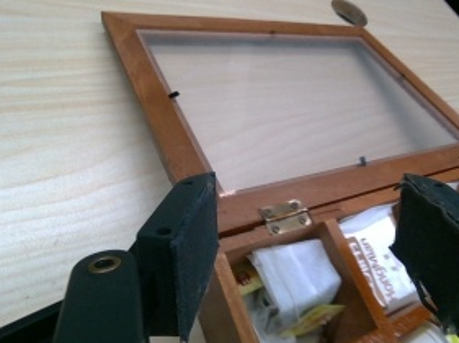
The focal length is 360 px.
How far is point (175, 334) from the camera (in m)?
0.073
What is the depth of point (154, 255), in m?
0.069
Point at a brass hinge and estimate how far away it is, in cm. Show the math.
Pixel: (285, 216)
Endpoints: (282, 203), (290, 231)
Apparent size = sqrt((290 - 282)^2 + (231 - 203)^2) = 29 px
Actual size ≈ 1.5 cm
Depth = focal length * actual size / apparent size = 360 * 1.5 / 29 = 18.6 cm
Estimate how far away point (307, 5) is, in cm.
39.0
